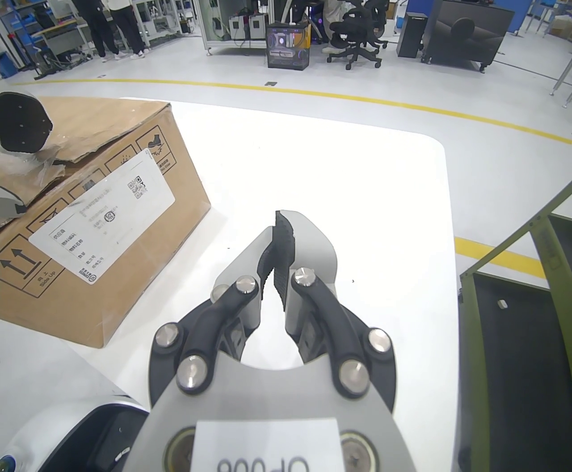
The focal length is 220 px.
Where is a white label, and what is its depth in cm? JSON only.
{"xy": [103, 216], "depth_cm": 18.6}
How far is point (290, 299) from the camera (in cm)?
8.8
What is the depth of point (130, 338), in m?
0.232
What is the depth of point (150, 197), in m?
0.230
